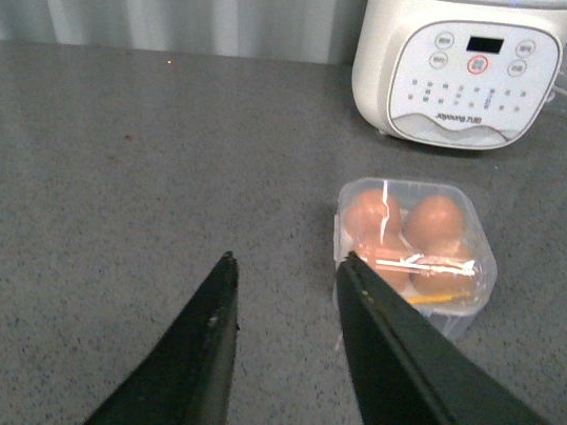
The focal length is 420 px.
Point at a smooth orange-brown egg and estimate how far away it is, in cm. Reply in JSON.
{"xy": [436, 219], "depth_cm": 30.1}
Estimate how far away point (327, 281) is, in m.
0.324
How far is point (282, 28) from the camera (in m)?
0.689
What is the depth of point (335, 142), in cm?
49.7
